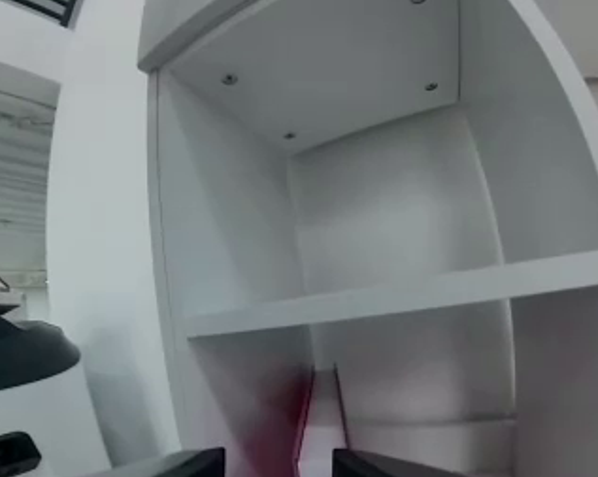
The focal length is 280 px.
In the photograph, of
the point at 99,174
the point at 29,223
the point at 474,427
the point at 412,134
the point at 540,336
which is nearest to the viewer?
the point at 540,336

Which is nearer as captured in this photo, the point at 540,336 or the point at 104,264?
the point at 540,336

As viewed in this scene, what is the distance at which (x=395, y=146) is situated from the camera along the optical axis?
0.399 metres

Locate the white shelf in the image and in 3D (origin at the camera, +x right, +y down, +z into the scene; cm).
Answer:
(438, 291), at (7.0, 2.4, 13.4)

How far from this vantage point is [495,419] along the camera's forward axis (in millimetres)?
272

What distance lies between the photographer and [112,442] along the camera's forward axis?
2.054 ft

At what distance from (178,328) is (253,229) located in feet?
0.531

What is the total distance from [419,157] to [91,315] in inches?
36.54

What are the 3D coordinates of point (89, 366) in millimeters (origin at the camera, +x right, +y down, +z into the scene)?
(-684, 378, 721)

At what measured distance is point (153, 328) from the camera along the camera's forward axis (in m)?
0.557

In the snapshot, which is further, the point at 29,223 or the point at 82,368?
the point at 29,223

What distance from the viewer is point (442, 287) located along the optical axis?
0.440 feet

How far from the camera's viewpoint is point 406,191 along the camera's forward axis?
15.02 inches

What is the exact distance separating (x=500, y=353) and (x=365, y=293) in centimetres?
27.4

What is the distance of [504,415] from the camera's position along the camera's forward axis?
268 millimetres

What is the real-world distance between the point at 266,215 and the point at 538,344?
33.1 cm

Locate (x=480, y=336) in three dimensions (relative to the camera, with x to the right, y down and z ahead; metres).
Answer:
(0.227, 0.110, 0.306)

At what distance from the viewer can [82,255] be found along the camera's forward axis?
0.802 meters
